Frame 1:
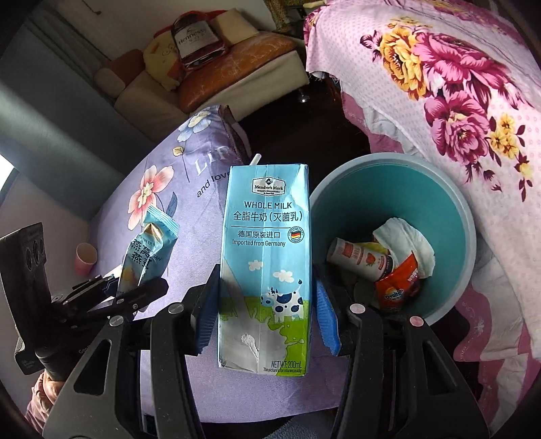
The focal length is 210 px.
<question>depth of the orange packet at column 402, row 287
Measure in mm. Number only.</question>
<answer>250</answer>
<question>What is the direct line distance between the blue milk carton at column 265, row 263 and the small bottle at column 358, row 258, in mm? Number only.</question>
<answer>243</answer>
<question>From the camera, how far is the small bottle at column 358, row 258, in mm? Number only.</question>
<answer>297</answer>
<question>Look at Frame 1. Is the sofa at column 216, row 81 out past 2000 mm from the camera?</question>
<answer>no</answer>
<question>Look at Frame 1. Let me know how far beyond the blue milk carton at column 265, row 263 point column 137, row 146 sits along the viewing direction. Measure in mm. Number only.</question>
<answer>687</answer>
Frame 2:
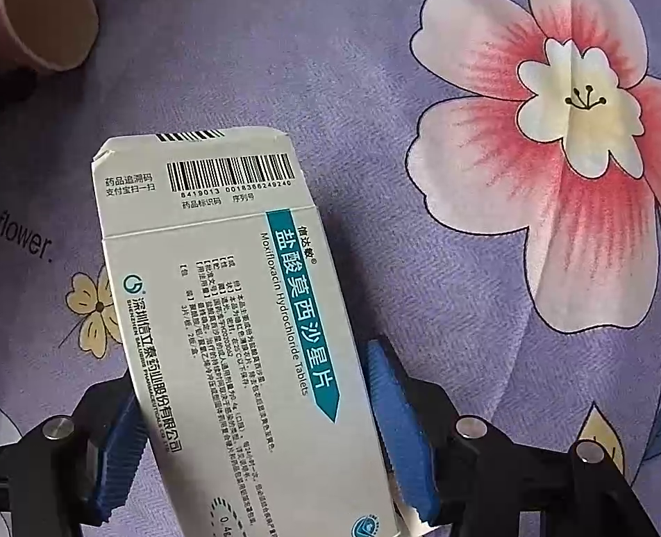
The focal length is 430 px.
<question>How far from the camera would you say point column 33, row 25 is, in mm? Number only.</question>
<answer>159</answer>
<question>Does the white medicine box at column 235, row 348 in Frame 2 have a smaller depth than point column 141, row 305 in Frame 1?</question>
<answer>yes</answer>
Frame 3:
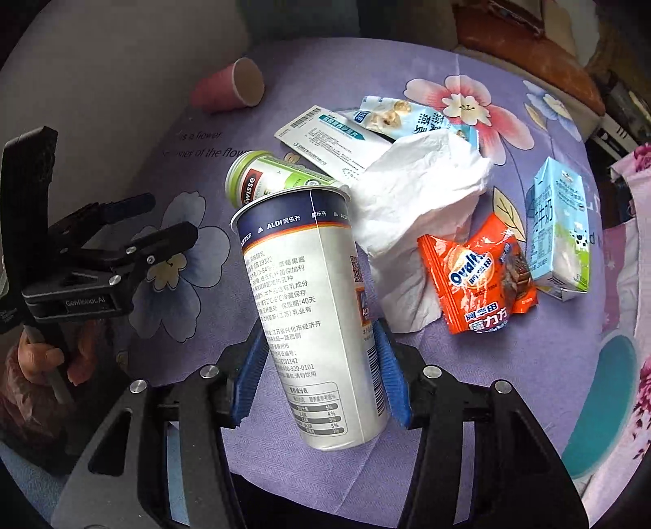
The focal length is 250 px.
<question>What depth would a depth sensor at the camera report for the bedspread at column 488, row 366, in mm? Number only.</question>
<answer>143</answer>
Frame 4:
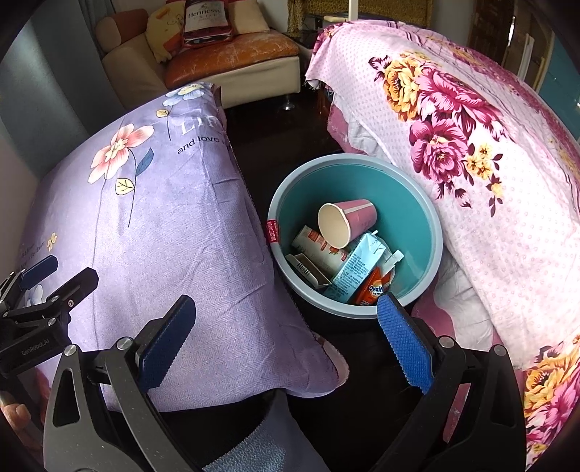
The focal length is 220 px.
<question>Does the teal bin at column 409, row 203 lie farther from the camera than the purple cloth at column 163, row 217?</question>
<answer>yes</answer>
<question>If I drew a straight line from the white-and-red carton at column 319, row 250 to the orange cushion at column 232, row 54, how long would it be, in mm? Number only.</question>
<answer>948</answer>
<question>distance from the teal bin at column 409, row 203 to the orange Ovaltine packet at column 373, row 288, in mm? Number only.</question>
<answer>144</answer>
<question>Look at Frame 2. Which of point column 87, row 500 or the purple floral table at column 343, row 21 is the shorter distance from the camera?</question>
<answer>point column 87, row 500</answer>
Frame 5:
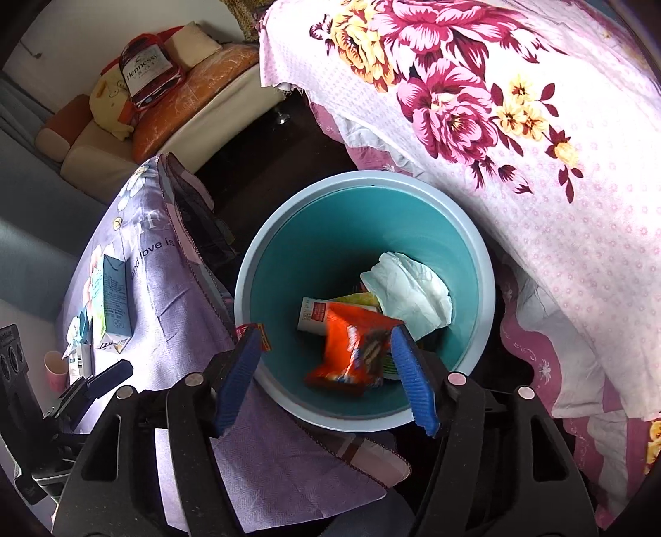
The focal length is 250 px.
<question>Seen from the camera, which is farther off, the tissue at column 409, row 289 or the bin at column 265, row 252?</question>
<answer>tissue</answer>
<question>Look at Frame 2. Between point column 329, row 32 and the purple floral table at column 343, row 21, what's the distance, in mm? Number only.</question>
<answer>9</answer>
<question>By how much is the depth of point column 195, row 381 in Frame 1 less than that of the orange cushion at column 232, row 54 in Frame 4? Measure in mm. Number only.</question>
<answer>558</answer>
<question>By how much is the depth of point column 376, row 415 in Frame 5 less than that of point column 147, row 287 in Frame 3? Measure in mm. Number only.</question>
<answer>56</answer>
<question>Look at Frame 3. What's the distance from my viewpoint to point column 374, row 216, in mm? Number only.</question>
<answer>172</answer>
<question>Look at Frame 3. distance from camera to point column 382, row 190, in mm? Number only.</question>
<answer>175</answer>
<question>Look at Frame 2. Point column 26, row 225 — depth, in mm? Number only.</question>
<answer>174</answer>
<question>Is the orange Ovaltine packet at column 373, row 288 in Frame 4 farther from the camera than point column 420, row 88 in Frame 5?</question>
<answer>yes</answer>
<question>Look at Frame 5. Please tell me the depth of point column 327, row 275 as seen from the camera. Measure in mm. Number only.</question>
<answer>342</answer>
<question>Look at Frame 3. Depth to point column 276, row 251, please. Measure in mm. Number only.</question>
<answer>91</answer>
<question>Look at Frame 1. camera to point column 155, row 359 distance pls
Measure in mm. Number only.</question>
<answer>47</answer>
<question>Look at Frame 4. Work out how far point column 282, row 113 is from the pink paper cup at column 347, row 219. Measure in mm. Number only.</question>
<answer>1035</answer>
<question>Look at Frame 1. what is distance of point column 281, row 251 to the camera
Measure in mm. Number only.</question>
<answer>105</answer>
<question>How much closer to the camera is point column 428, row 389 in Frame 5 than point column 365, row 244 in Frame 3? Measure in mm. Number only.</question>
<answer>95</answer>
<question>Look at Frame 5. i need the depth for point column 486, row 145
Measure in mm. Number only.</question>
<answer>172</answer>
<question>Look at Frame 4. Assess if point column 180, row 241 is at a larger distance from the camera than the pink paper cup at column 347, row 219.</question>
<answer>no</answer>
